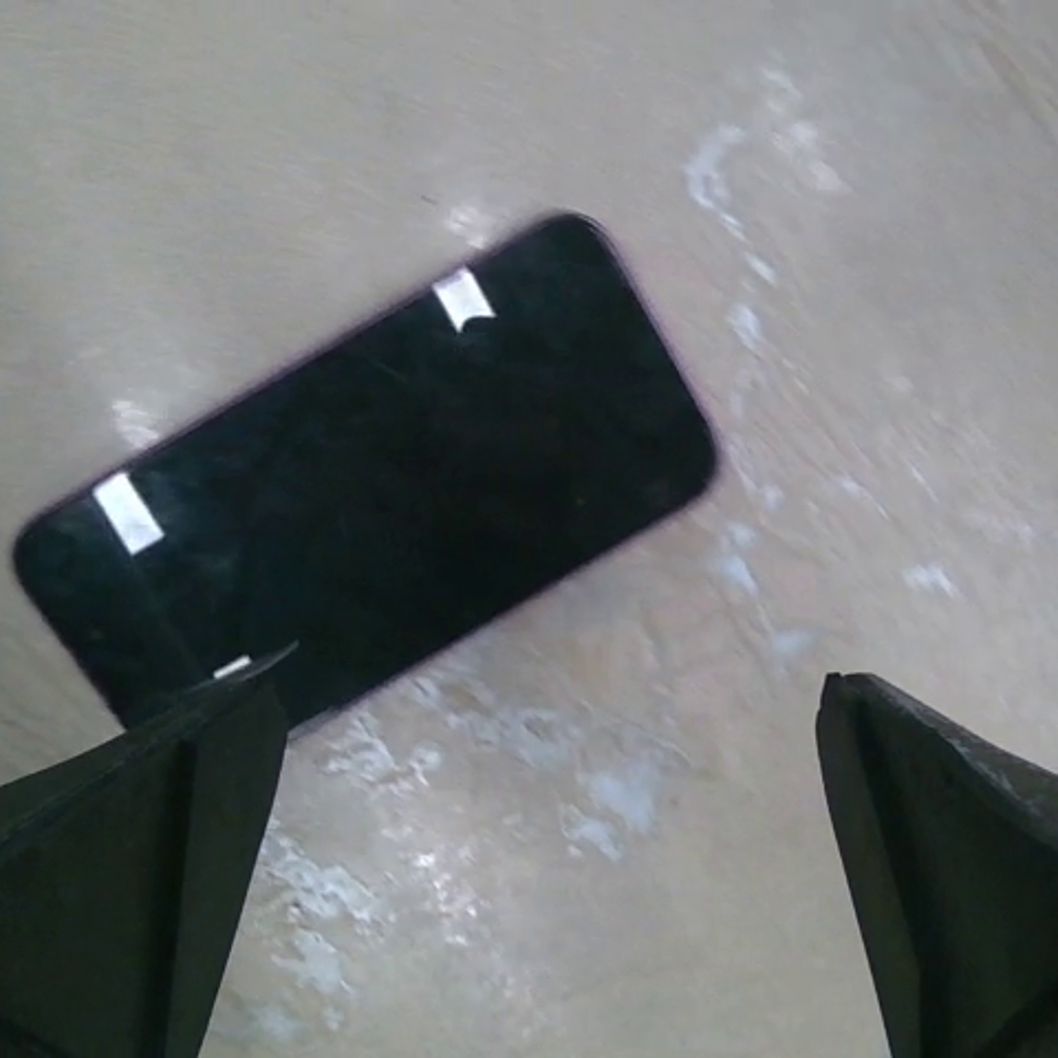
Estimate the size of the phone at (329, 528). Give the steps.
Real span ~ 14.7 cm
Edges: (86, 671), (660, 336)
Apparent span = sqrt((660 - 86)**2 + (671 - 336)**2) = 665 px
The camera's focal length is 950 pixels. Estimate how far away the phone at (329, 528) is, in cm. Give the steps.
Distance = focal length * real span / apparent span = 950 * 14.7 / 665 = 21.0 cm
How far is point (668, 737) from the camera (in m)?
0.23
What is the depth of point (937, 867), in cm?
10.2
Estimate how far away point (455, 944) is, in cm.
23.3
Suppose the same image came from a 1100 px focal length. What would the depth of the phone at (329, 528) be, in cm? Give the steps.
Distance = focal length * real span / apparent span = 1100 * 14.7 / 665 = 24.3 cm
